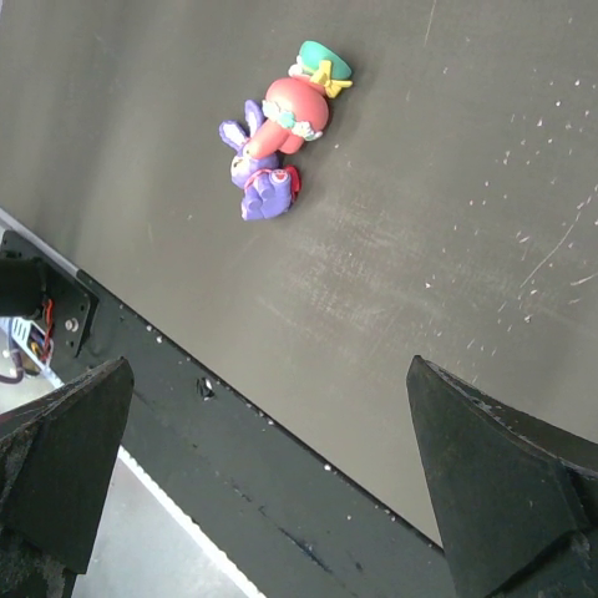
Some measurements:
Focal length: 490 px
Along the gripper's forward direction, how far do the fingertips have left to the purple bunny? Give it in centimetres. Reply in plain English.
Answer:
Still 17.9 cm.
